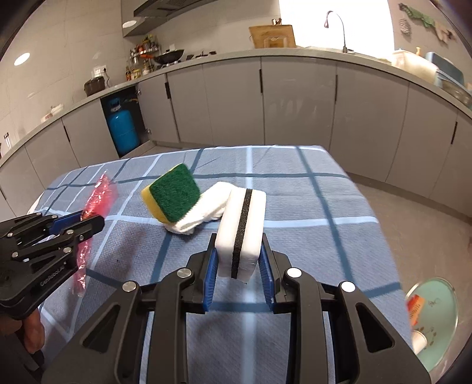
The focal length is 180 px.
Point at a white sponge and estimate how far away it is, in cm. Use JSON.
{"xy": [238, 240], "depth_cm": 10.2}
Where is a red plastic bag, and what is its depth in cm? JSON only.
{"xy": [102, 199], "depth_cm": 15.6}
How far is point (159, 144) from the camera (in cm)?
175.0
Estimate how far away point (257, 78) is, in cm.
91.1
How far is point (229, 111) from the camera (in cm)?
115.2
